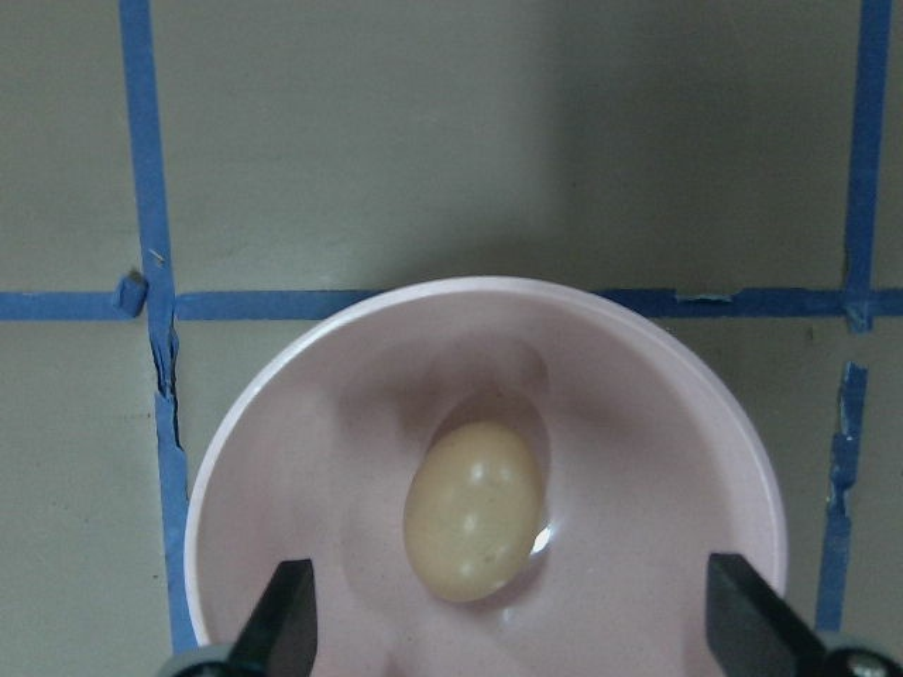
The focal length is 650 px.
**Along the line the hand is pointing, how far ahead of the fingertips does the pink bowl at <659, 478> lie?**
approximately 0.039 metres

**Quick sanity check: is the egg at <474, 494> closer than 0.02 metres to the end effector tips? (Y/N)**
N

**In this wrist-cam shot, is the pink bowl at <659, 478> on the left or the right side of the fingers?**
right

